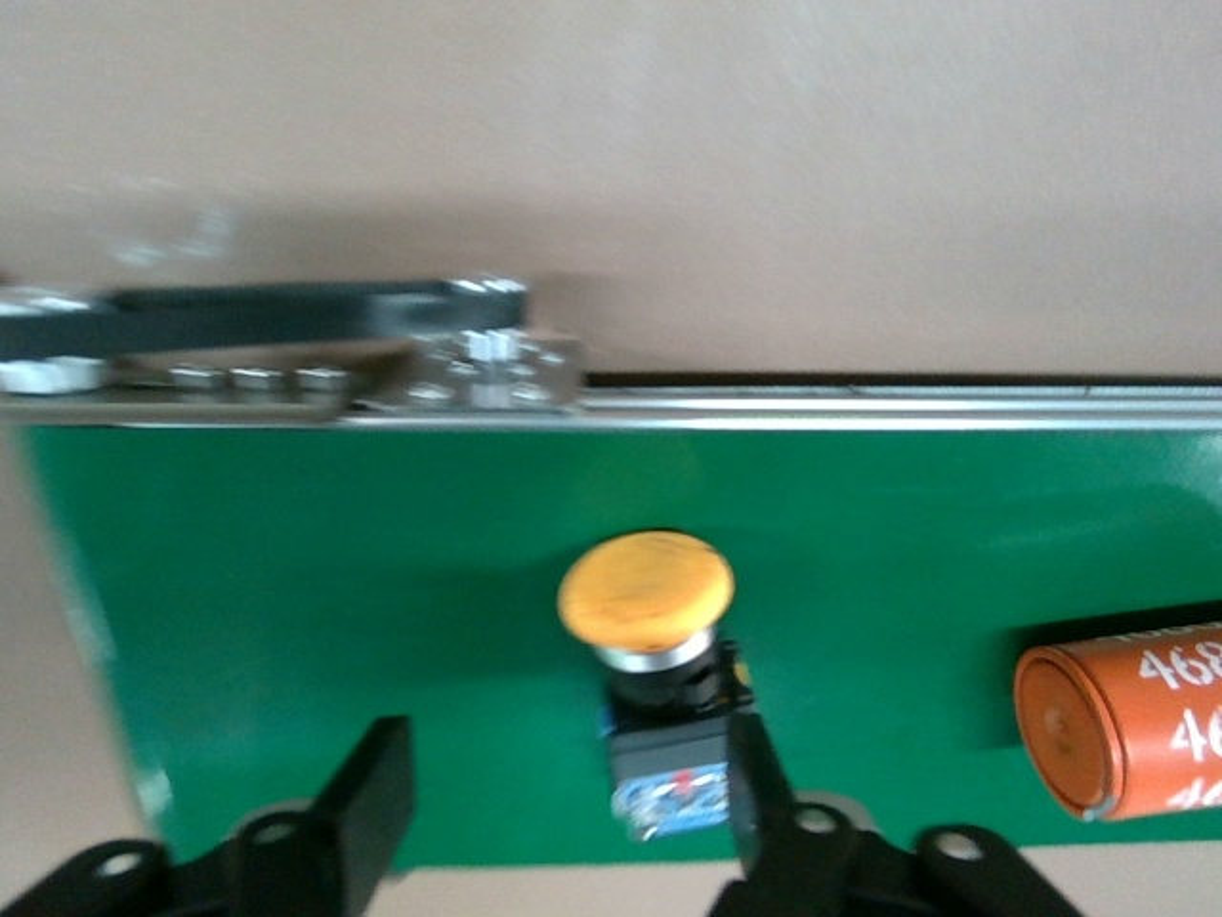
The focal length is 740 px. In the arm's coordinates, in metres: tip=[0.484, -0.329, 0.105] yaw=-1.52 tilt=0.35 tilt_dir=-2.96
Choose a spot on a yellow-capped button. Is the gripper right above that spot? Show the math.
Yellow-capped button: pixel (650, 593)
Going straight down, the gripper lands at: (570, 636)
Gap right in the picture ≈ 0.020 m
Gap up in the picture ≈ 0.019 m
Picture right, in the arm's axes = (cos(yaw), sin(yaw)) = (cos(-1.52), sin(-1.52)) = (0.051, -0.999)
Picture up, in the arm's axes = (-sin(yaw), cos(yaw)) = (0.999, 0.051)
Move = gap right × picture right + gap up × picture up = 0.020 × (0.051, -0.999) + 0.019 × (0.999, 0.051) = (0.020, -0.019) m
New position = tip + move = (0.484, -0.329) + (0.020, -0.019) = (0.504, -0.348) m
Length of the move = √(0.020² + (-0.019)²) = 0.028 m
Lined up (within 0.02 m)? 0.028 ≥ 0.02, so no
